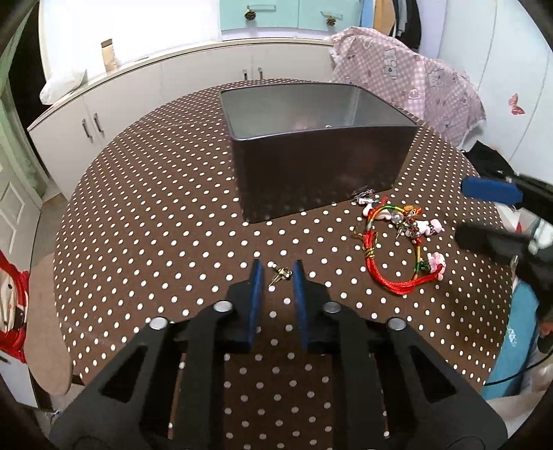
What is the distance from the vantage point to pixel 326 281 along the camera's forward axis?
122 mm

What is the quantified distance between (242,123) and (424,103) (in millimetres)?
825

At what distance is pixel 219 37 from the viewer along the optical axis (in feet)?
2.167

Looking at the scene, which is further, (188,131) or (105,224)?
(188,131)

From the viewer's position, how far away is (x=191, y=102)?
30.2cm

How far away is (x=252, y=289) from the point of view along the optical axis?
9.3 centimetres

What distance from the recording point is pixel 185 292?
4.51 inches

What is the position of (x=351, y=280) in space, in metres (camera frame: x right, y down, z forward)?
(0.046, 0.041, 0.122)

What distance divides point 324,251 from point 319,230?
16mm

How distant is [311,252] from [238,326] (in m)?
0.076

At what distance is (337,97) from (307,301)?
0.190 m

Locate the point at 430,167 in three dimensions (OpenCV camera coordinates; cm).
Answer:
(18.7, -5.7, 20.9)

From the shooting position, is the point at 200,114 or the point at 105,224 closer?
the point at 105,224

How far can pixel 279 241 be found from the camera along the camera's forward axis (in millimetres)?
141

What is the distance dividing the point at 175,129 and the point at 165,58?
2.186 ft

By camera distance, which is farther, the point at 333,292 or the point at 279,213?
the point at 279,213

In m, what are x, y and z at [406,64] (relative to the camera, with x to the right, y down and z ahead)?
(0.479, -0.555, 0.539)

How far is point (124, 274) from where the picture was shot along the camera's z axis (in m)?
0.117

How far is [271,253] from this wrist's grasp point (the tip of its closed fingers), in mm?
11

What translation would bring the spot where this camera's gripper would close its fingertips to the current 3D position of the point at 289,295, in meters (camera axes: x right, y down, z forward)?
(0.007, 0.012, -0.014)

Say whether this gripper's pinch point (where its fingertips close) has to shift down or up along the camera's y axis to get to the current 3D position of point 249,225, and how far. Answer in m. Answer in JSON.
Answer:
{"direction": "up", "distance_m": 0.027}

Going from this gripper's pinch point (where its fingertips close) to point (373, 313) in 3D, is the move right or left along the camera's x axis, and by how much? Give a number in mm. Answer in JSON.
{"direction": "right", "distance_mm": 57}

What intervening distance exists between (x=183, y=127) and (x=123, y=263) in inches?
7.48

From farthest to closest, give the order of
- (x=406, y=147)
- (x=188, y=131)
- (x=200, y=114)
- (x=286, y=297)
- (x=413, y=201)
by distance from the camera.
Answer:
(x=200, y=114), (x=188, y=131), (x=413, y=201), (x=406, y=147), (x=286, y=297)

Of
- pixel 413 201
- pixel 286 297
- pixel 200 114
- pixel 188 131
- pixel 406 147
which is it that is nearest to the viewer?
pixel 286 297

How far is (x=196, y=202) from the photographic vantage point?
0.161 m

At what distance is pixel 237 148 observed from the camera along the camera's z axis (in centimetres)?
10.3
